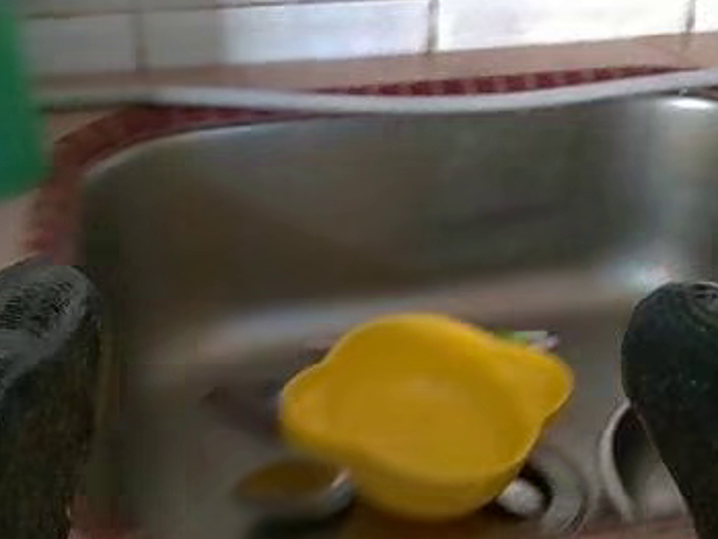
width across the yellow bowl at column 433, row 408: 4 in
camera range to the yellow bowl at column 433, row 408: 16 in
